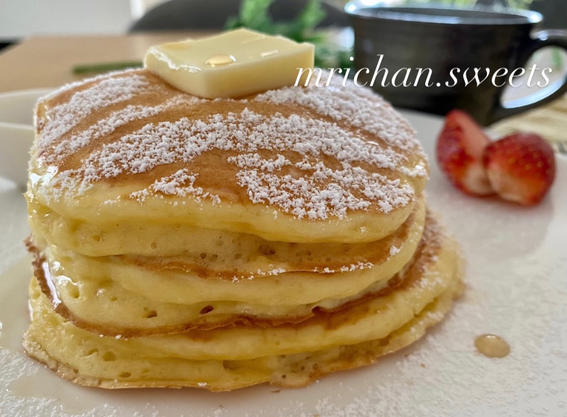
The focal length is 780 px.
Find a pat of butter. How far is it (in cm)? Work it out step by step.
Location: (231, 63)
Opposite edges: (146, 66), (313, 60)
Apparent span = sqrt((313 - 146)^2 + (66 - 60)^2) = 167 px
True span: about 4.5 cm
Distance = focal length * true span / apparent span = 780 * 4.5 / 167 = 21.0 cm
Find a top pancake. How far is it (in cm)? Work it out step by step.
Location: (227, 160)
Opposite edges: (35, 147), (424, 171)
Apparent span = sqrt((424 - 35)^2 + (171 - 147)^2) = 390 px
True span: about 9.4 cm
Distance = focal length * true span / apparent span = 780 * 9.4 / 390 = 18.8 cm
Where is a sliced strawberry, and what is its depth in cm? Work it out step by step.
Location: (463, 153)
Opposite edges: (452, 110), (474, 195)
Apparent span = sqrt((474 - 452)^2 + (195 - 110)^2) = 88 px
True span: about 3.2 cm
Distance = focal length * true span / apparent span = 780 * 3.2 / 88 = 28.4 cm
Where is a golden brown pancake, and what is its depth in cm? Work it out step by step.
Location: (257, 343)
Opposite edges: (35, 356), (459, 291)
Apparent span = sqrt((459 - 35)^2 + (356 - 291)^2) = 429 px
True span: about 10.6 cm
Distance = focal length * true span / apparent span = 780 * 10.6 / 429 = 19.3 cm
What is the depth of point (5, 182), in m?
0.268
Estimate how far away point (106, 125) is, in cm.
19.2
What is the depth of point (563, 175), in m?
0.278
